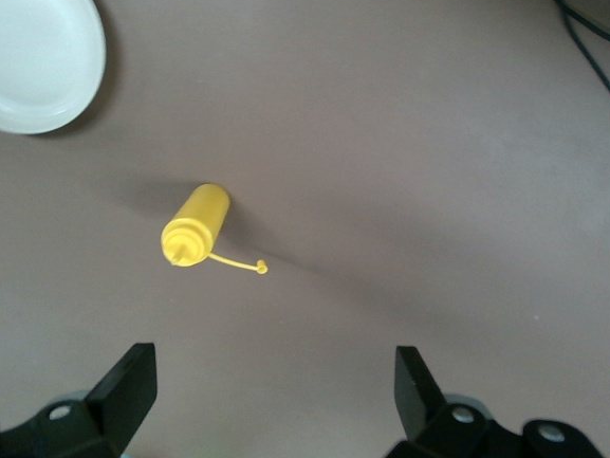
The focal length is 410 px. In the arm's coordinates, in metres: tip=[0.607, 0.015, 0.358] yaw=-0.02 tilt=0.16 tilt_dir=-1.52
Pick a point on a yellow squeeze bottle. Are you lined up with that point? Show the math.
Yellow squeeze bottle: pixel (189, 235)
Where the gripper would land: (291, 176)
Offset right in the picture ≈ -0.091 m
Offset up in the picture ≈ -0.024 m
Picture right, in the arm's axes = (cos(yaw), sin(yaw)) = (cos(-0.02), sin(-0.02)) = (1.000, -0.020)
Picture up, in the arm's axes = (-sin(yaw), cos(yaw)) = (0.020, 1.000)
Move = offset right * picture right + offset up * picture up = -0.091 * (1.000, -0.020) + (-0.024) * (0.020, 1.000) = (-0.091, -0.022) m
Goal = tip + move = (0.607, 0.015) + (-0.091, -0.022) = (0.516, -0.007) m
Distance to move = sqrt((-0.091)^2 + (-0.022)^2) = 0.094 m
Lined up (within 0.02 m)? 0.094 >= 0.02, so no
